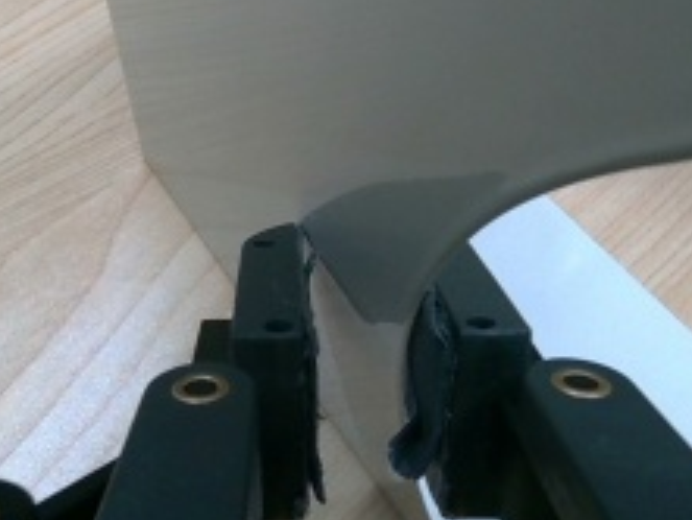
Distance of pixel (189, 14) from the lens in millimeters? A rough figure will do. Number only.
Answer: 110
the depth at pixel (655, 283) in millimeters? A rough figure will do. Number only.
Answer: 171
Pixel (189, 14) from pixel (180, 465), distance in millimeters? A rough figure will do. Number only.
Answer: 77
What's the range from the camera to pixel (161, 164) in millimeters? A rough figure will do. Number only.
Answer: 171
